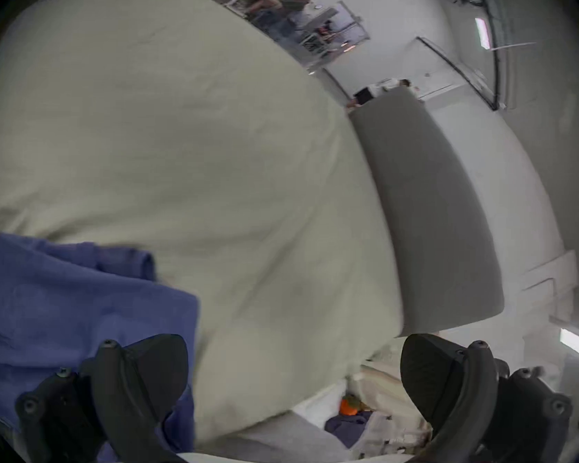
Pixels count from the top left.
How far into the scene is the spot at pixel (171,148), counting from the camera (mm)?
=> approx. 210 millimetres
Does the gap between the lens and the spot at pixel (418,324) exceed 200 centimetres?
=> no
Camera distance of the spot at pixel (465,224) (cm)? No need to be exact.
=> approx. 64 centimetres
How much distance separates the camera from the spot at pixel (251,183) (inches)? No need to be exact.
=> approx. 12 inches
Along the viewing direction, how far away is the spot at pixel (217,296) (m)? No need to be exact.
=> approx. 0.21 metres
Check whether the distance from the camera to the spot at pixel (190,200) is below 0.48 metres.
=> yes
